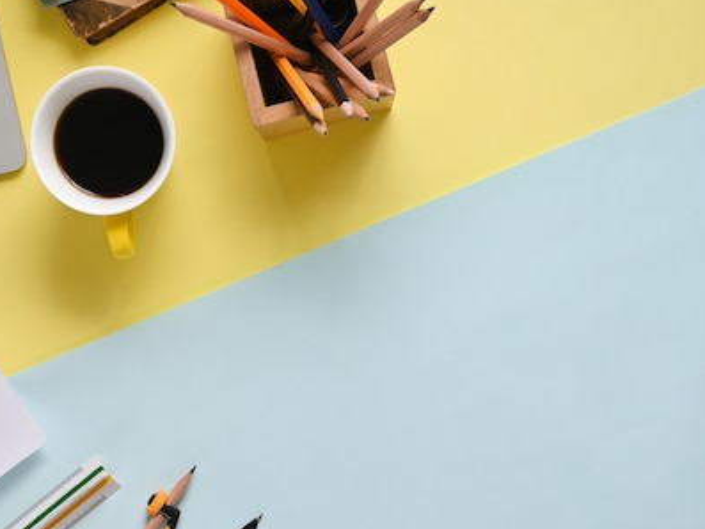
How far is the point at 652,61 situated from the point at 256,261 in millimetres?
309

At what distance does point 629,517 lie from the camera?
59cm

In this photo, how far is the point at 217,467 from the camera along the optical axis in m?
0.59

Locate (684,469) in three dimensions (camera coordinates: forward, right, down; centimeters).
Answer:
(59, 24, 15)

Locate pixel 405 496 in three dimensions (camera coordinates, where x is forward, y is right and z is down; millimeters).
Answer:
(588, 37, 162)

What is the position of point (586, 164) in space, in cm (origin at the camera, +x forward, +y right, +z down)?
(58, 16, -7)

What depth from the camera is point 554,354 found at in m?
0.59

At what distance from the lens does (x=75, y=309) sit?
59cm

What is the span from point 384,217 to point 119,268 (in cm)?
19

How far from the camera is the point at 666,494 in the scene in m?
0.59

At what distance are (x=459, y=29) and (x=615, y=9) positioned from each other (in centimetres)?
11

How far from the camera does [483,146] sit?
1.91 ft

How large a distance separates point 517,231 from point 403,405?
5.7 inches

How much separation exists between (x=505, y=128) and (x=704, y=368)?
0.72ft

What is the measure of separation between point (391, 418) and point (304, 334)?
0.28 feet

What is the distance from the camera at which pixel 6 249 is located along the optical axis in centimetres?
59

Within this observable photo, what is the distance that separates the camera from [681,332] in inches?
23.2

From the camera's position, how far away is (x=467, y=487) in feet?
1.93
